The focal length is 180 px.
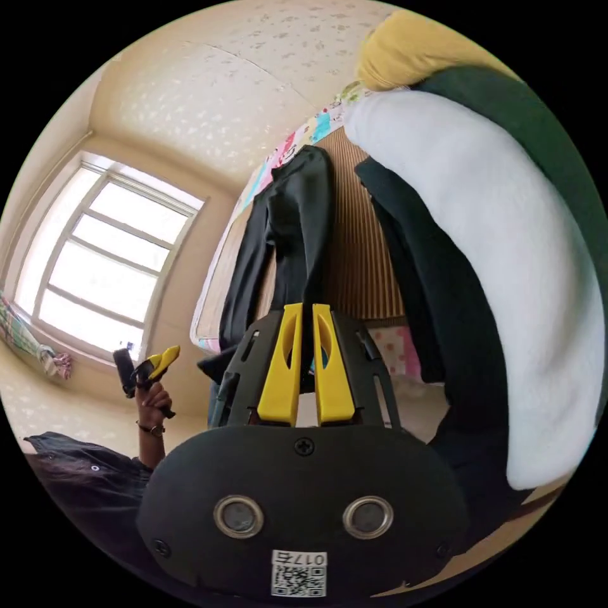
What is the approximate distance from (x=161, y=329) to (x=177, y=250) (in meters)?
0.683

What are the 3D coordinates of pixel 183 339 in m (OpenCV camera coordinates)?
(-1.005, 0.234, 1.262)

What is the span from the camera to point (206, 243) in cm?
142.6

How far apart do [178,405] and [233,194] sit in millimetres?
2129

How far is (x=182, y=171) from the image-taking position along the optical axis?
1220 millimetres

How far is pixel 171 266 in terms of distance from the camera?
123.6 cm

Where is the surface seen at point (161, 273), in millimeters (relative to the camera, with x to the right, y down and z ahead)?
(-1264, -331, 1253)

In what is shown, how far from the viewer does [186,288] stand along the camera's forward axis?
4.302ft

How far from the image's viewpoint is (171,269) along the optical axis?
1.236m

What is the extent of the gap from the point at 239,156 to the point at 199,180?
551 millimetres

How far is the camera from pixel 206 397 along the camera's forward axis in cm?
132.3

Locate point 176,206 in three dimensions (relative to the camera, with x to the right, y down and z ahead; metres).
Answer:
(-1.321, -1.074, 1.355)

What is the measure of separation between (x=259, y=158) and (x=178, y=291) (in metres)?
1.341

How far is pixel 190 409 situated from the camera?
3.968 ft

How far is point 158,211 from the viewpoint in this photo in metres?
1.257

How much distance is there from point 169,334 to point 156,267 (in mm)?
639

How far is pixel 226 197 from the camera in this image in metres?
1.548

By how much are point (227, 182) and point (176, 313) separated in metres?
1.373
